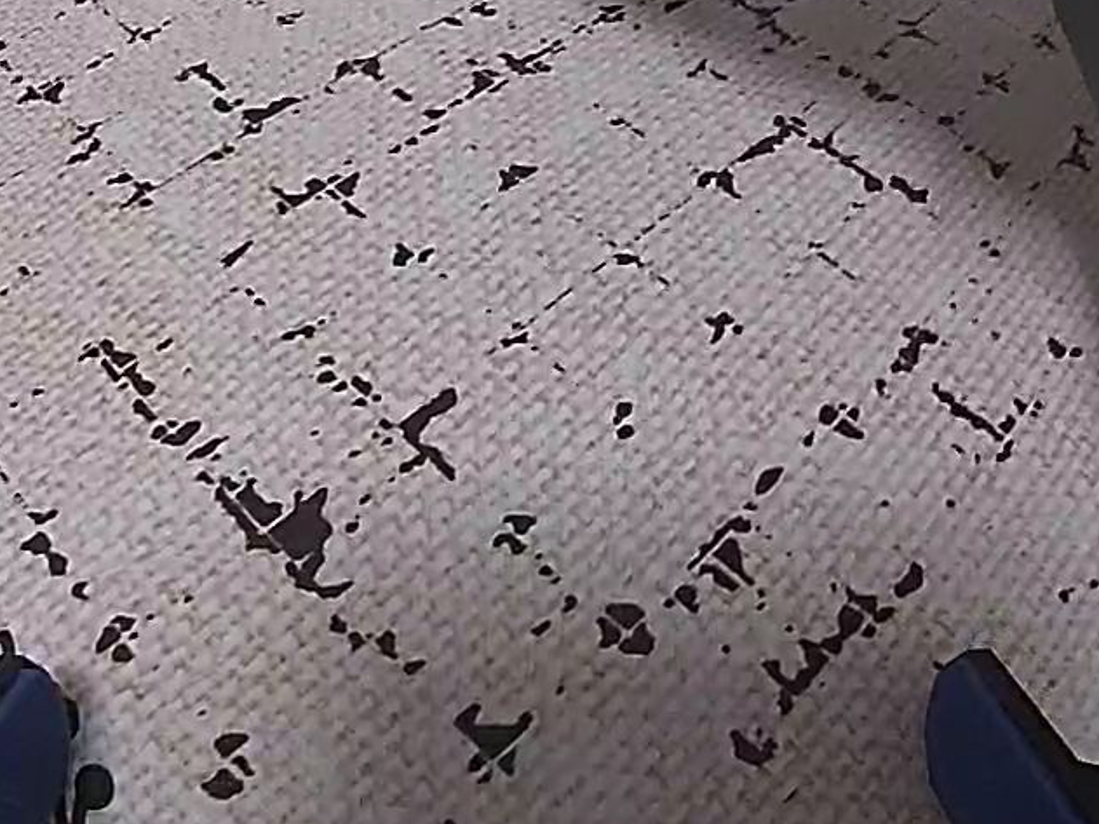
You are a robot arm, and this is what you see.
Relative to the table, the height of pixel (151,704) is 0.0 centimetres.
